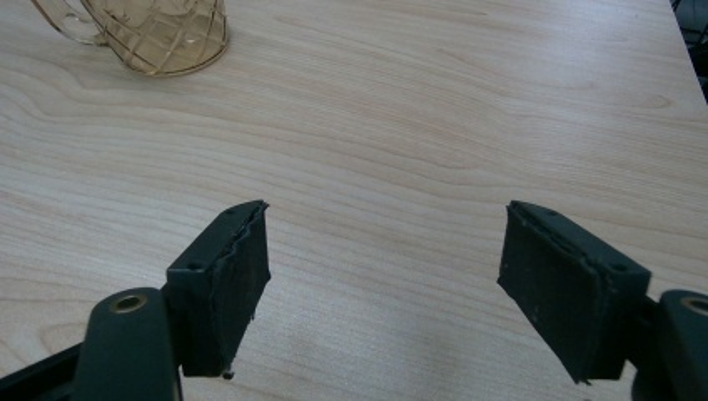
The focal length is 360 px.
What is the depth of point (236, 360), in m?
0.13
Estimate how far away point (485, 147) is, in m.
0.19
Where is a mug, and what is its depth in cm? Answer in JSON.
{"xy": [166, 35], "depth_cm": 19.9}
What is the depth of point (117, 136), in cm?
18.6
